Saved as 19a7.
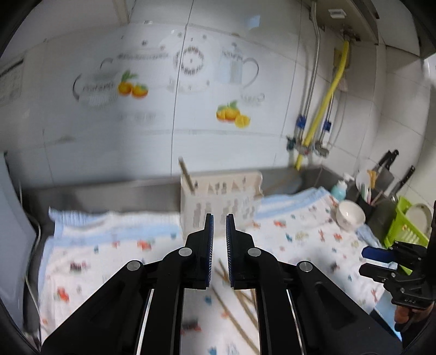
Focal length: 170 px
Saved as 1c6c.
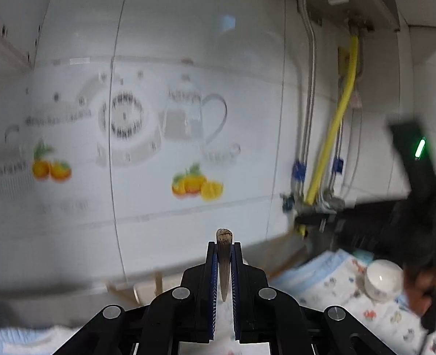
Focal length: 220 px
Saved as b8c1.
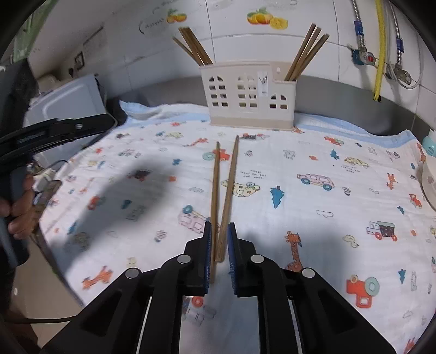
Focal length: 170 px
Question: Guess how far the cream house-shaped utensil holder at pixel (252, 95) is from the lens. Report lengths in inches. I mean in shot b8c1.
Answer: 11.4 inches

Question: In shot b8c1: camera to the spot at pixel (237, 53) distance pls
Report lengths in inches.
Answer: 13.0 inches

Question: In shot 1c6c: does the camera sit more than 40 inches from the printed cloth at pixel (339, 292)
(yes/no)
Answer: no

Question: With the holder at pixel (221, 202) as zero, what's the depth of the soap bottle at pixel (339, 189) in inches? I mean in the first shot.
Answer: 8.0 inches

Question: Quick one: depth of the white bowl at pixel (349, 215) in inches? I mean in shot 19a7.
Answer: 19.2 inches

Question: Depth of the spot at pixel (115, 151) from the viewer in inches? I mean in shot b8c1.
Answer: 14.1 inches

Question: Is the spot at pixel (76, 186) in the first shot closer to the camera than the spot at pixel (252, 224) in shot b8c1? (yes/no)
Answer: no

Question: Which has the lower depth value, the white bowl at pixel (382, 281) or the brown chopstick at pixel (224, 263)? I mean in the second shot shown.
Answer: the brown chopstick

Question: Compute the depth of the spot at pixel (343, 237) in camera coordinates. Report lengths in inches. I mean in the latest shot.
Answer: 5.4 inches

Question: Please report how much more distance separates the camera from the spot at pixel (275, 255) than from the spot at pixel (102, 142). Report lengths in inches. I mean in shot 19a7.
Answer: 2.7 inches

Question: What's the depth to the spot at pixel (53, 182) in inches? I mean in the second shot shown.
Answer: 10.4 inches

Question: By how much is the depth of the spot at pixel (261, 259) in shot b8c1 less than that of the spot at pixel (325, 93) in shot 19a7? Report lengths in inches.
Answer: 16.0 inches

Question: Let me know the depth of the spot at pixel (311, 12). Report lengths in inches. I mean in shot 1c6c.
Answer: 16.6 inches

